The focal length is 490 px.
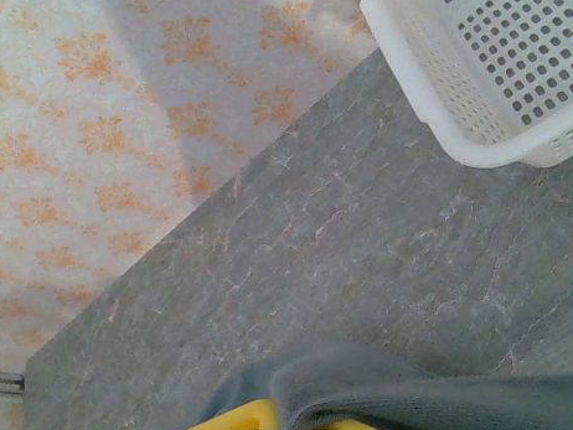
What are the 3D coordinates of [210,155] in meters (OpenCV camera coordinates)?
(-0.091, -0.070, 0.583)

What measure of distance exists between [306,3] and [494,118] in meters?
0.210

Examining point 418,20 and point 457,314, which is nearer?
point 457,314

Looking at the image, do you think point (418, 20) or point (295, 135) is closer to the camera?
point (418, 20)

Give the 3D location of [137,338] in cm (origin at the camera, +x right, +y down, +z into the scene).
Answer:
(-19.9, 16.5, 63.6)

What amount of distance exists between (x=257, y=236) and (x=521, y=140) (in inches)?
12.90

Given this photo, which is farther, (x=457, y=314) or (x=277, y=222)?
(x=277, y=222)

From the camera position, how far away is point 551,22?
0.394 metres

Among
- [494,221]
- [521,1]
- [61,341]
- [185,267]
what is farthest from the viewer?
[61,341]

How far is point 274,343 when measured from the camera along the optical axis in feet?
1.571

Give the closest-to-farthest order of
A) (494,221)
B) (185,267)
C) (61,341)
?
1. (494,221)
2. (185,267)
3. (61,341)

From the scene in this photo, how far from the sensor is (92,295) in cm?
73.6

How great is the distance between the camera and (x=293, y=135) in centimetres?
56.6

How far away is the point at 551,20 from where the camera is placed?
1.294ft

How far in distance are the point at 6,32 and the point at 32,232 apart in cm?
26.8

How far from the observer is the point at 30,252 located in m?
0.631

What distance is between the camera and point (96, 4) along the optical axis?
0.422m

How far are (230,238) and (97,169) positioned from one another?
0.170m

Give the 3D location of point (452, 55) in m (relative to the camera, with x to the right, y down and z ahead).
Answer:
(0.143, -0.137, 0.423)

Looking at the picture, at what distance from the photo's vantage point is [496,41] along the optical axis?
0.421 meters

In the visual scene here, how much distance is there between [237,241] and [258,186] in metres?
0.069

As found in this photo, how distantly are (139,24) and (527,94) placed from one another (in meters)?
0.337

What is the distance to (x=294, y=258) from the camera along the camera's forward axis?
1.641 ft
